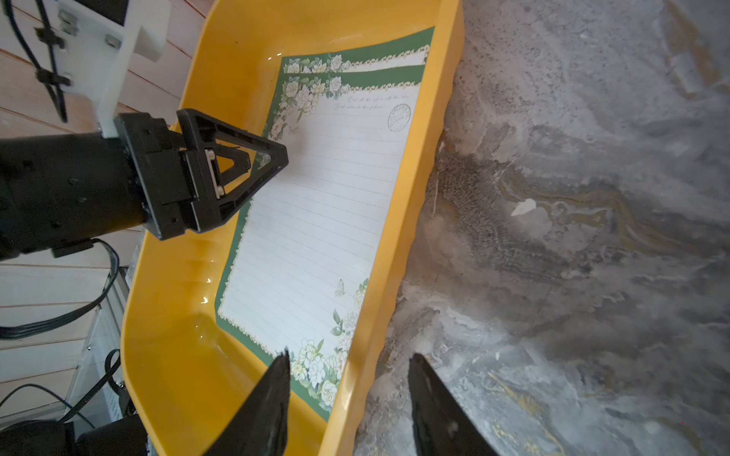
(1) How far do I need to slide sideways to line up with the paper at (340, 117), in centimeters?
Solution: left by 1.1
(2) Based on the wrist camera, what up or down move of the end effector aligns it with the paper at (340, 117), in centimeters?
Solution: up by 6.6
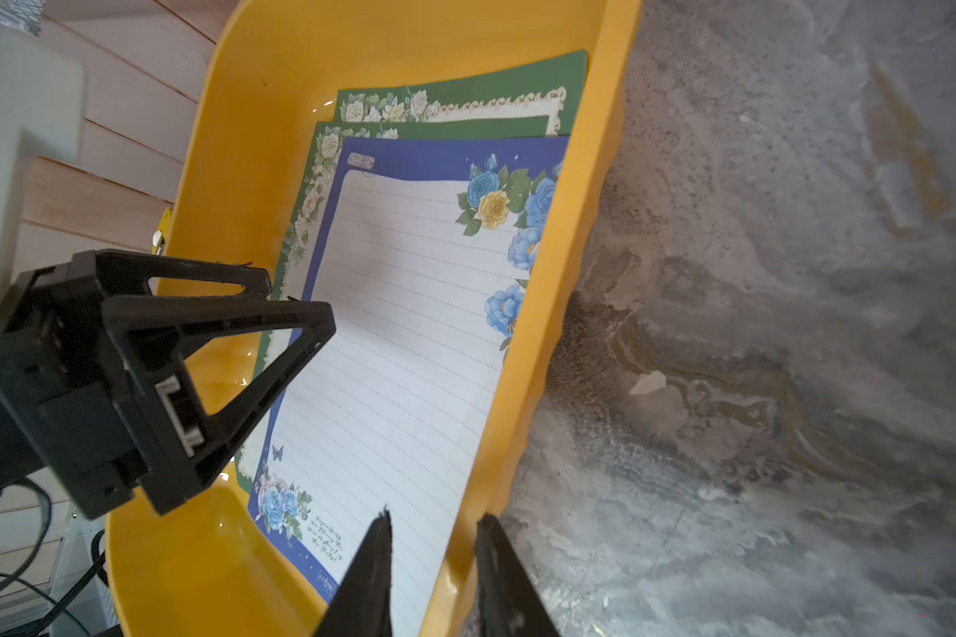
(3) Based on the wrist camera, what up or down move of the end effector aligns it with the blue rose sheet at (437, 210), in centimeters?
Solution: up by 5.2
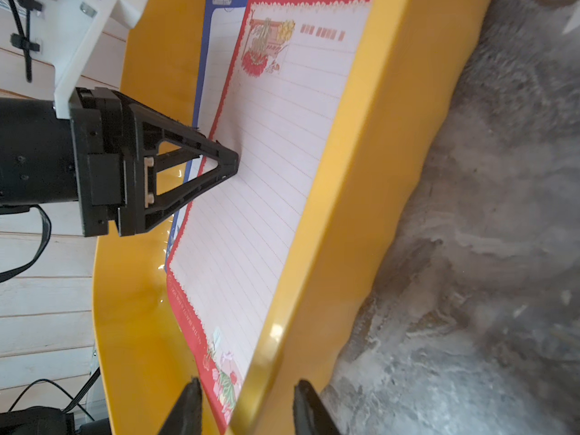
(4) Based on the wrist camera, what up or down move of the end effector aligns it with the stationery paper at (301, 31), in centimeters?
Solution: up by 10.2
